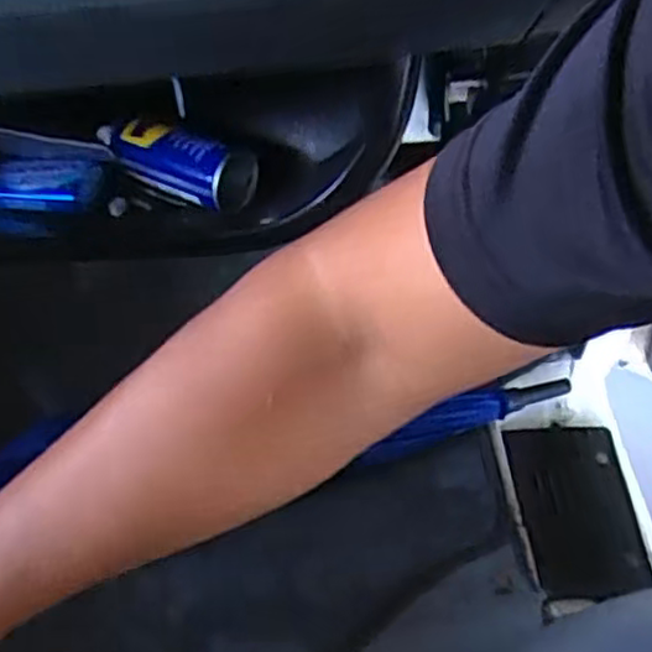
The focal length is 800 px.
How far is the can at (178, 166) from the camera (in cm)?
54.5
